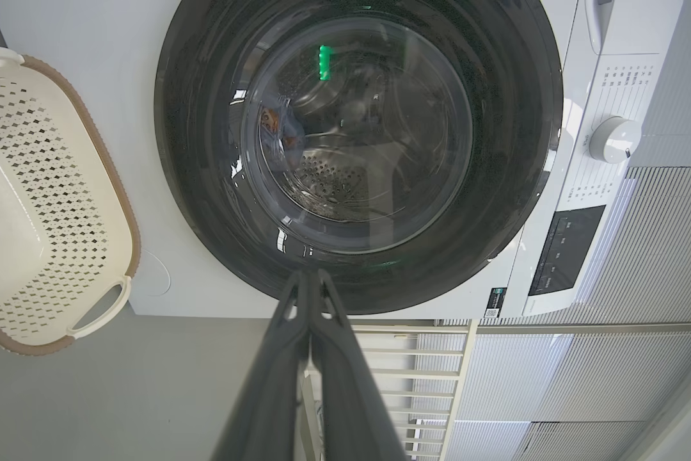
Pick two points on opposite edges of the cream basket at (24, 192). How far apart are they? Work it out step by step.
Real size: about 29.3 cm
Opposite edges: (24, 56), (24, 353)
Size in the image = 353 - 56 = 297 px
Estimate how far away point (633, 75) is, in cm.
30.6
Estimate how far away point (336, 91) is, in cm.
40.4
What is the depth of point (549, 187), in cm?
38.1
